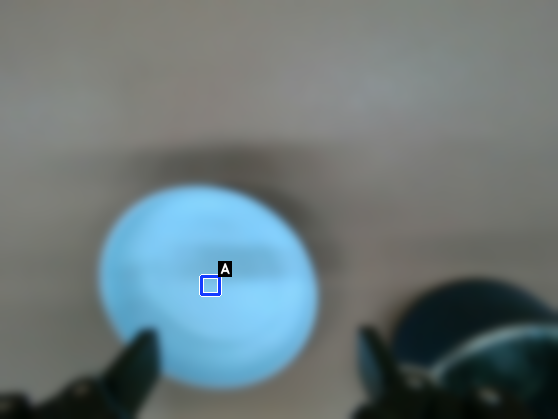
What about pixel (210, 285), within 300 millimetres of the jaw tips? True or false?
True
